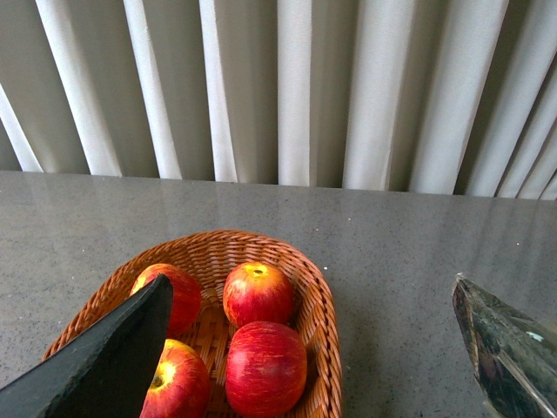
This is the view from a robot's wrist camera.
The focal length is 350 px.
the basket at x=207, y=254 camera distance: 429mm
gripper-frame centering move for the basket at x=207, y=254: left by 96mm, then down by 188mm
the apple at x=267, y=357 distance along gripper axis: 92mm
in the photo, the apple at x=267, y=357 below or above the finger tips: below
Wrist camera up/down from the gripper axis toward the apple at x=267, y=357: down
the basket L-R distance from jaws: left by 96mm
